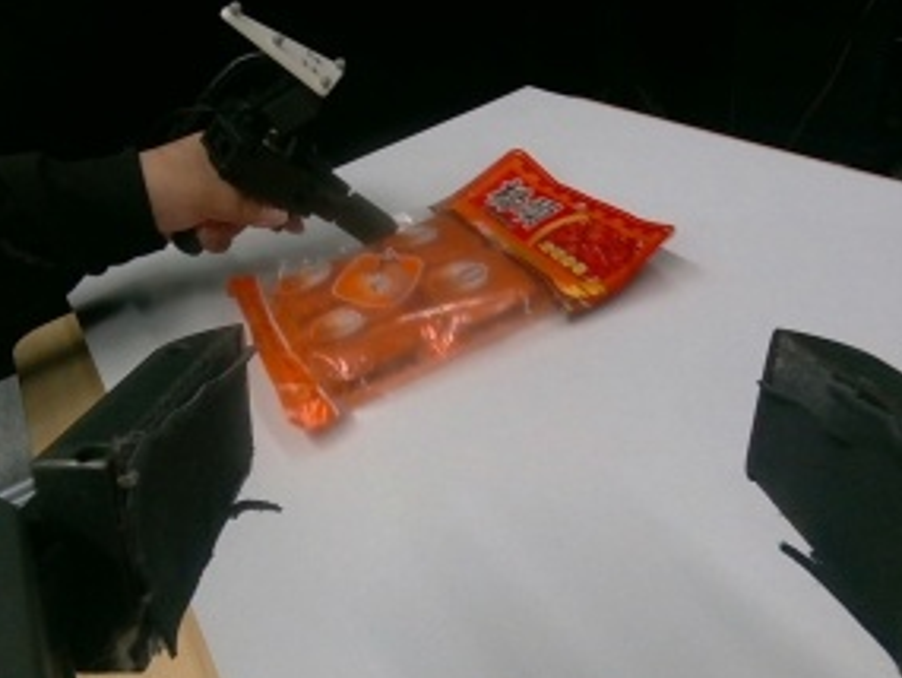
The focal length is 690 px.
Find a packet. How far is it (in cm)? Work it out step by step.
Position in the image: (520, 251)
Edge pixels: (265, 361), (607, 204)
Apparent span = sqrt((607 - 265)**2 + (361 - 204)**2) = 376 px
Actual span ~ 24.3 cm
Distance from the camera = focal length * actual span / apparent span = 690 * 24.3 / 376 = 44.6 cm
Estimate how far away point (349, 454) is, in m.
0.356
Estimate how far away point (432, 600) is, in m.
0.280
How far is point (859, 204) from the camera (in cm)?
44.7
